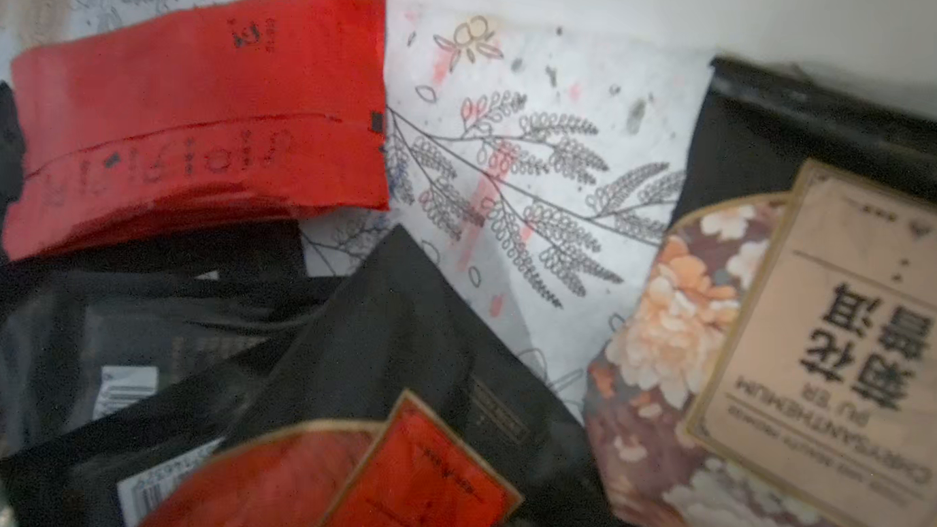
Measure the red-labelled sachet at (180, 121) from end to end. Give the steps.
Actual size ≈ 9.6 cm
Endpoints: (26, 143), (384, 94)
Apparent size = √((384 − 26)² + (143 − 94)²) = 361 px
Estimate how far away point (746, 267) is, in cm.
8.1
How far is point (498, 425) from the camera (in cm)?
9.3
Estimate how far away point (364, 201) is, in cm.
10.7
